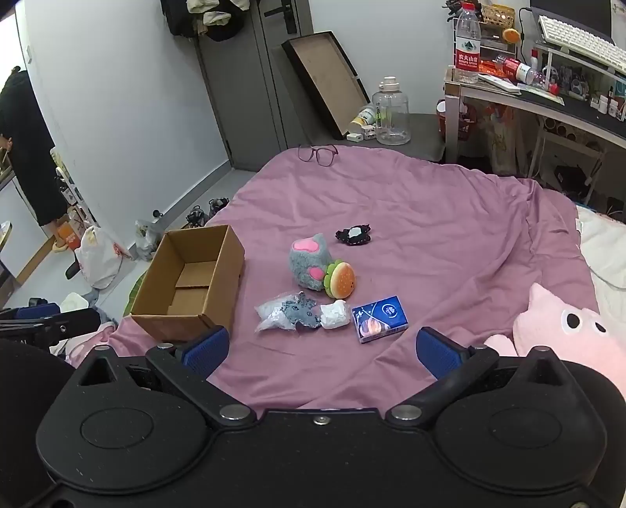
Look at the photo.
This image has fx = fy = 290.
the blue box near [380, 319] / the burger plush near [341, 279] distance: 4 inches.
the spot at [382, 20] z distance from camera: 34 inches.
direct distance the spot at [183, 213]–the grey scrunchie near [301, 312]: 56 inches.
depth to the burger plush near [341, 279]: 18 inches.
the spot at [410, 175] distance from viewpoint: 27 inches.
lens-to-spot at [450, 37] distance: 31 inches.
